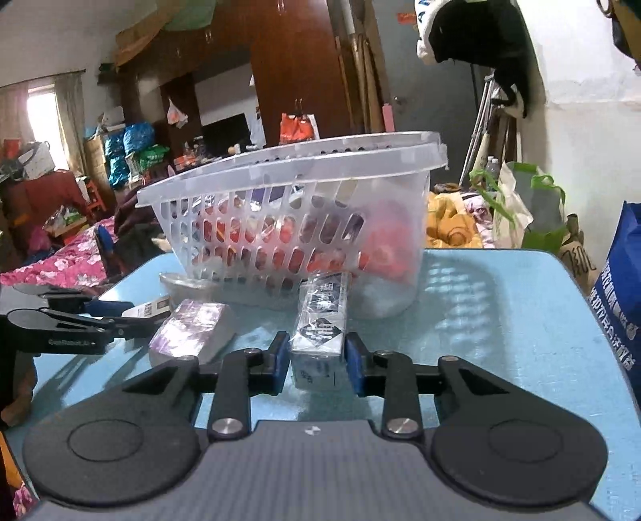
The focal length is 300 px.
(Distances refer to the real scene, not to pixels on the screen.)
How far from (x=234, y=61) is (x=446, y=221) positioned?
2.690 m

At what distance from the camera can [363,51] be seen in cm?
216.3

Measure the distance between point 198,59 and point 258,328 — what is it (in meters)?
3.093

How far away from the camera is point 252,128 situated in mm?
2784

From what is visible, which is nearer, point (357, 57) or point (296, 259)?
point (296, 259)

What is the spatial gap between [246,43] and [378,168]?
9.089 feet

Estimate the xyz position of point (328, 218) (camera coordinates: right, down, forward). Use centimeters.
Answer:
(0.7, -3.2, 19.4)

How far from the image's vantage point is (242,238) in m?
0.234

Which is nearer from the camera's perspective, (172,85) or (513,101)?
(513,101)

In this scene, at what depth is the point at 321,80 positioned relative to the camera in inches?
81.47

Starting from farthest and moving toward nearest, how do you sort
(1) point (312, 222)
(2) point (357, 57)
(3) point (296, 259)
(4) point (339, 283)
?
(2) point (357, 57), (3) point (296, 259), (1) point (312, 222), (4) point (339, 283)

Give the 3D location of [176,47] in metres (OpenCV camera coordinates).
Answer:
(-1.452, -2.270, 2.210)

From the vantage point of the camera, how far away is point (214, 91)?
279.9cm

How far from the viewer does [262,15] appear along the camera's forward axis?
1.866 metres

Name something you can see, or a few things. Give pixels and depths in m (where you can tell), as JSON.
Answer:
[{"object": "blue bag", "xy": [621, 313]}, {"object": "black-and-white wrapped pack", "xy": [321, 321], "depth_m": 0.136}, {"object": "shopping bag", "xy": [521, 209], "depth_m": 0.564}]

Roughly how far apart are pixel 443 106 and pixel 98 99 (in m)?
4.057

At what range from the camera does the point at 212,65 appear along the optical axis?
2363 mm

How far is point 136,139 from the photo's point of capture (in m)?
2.552
